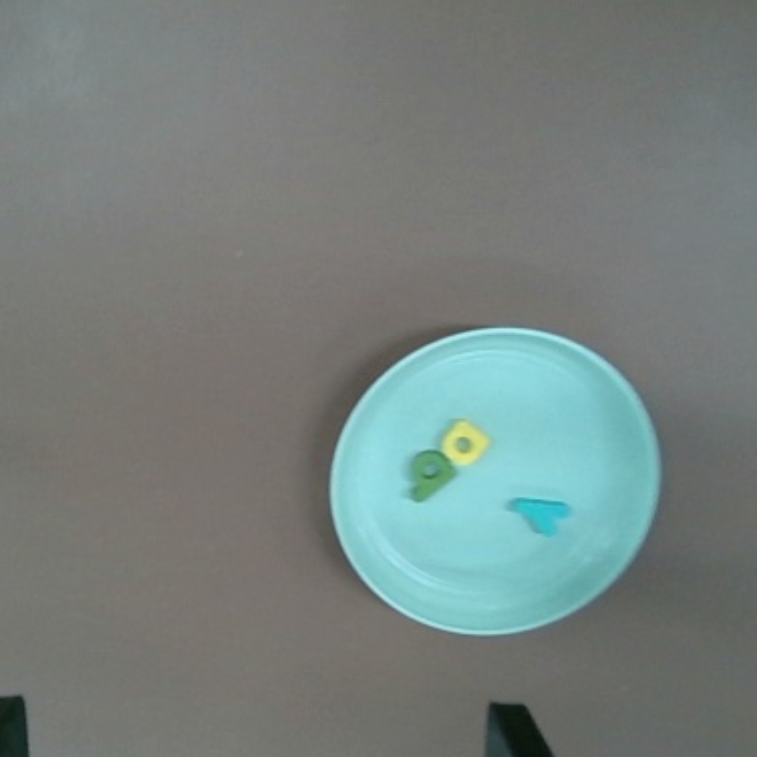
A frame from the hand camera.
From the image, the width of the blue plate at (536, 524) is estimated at 199 millimetres.
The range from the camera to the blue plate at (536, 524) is 502 millimetres.
